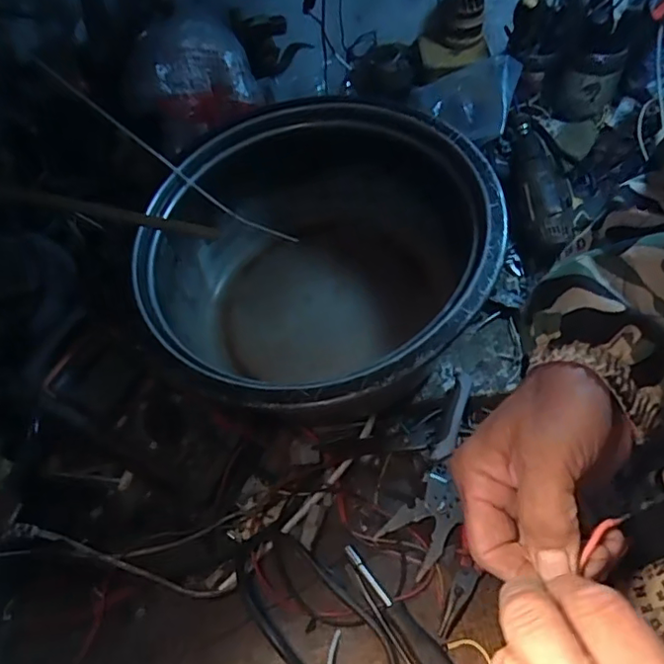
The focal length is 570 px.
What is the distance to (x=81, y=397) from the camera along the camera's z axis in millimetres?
536

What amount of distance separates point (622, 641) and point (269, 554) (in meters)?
0.402

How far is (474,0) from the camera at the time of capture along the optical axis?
788mm

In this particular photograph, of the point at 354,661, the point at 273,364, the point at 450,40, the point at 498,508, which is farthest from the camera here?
the point at 450,40

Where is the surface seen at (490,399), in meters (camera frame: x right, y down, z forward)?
(0.171, 0.073, 0.619)

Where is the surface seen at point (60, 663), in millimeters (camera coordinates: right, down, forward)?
(-233, 285, 493)

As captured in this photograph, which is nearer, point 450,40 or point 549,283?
point 549,283

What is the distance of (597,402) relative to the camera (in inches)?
10.91

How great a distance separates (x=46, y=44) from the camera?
2.259 feet

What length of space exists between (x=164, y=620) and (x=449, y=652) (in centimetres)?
25.6

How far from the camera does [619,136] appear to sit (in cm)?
79.9

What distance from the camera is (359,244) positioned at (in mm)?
689

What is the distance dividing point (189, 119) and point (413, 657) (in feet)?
1.897

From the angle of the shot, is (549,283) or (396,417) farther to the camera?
(396,417)

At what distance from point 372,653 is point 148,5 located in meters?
0.839

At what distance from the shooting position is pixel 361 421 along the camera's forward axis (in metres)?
0.604

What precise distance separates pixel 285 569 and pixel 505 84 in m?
0.612

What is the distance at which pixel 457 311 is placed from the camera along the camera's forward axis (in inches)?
18.61

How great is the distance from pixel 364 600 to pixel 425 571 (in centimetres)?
6.2

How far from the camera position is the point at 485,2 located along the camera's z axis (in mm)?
830

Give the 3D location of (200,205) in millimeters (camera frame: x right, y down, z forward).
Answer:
(-147, -141, 638)

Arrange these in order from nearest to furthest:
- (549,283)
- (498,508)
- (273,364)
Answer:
(498,508) < (549,283) < (273,364)

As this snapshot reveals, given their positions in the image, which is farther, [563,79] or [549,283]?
[563,79]
